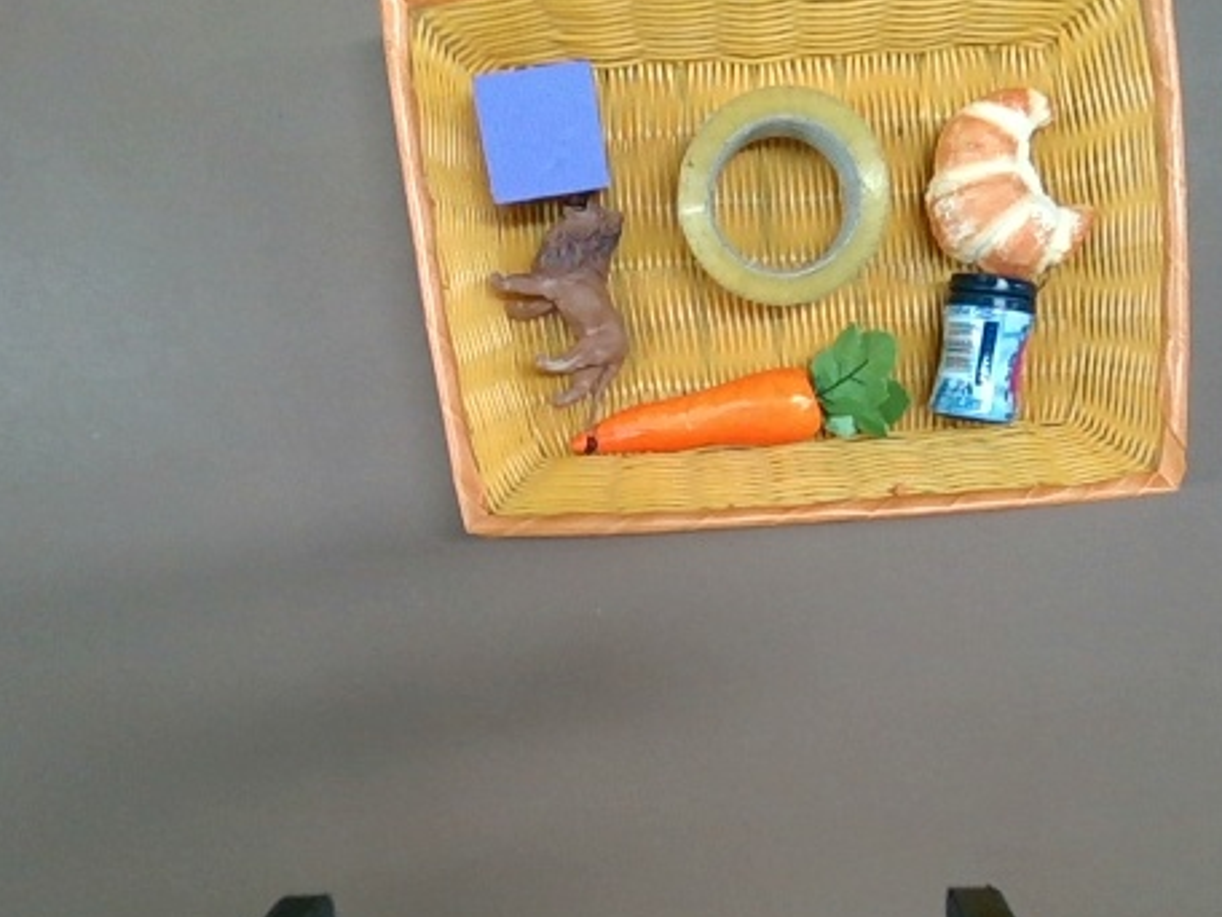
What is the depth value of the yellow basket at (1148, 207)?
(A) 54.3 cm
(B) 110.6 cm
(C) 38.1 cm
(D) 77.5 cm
A
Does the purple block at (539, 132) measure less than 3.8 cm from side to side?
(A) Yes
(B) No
B
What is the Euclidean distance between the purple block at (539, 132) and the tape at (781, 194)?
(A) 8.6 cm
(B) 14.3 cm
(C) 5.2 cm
B
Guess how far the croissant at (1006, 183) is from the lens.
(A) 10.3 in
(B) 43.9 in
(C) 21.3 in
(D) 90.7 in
C
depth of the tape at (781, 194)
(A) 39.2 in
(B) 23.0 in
B
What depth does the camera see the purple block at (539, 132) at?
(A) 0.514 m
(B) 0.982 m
A
